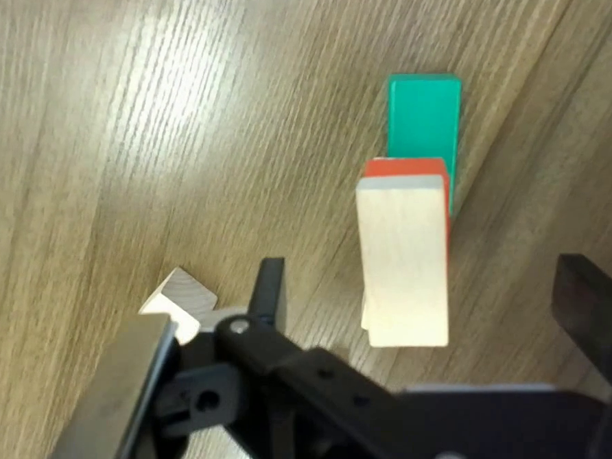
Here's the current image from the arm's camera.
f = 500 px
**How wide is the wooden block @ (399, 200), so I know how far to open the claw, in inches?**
1.2

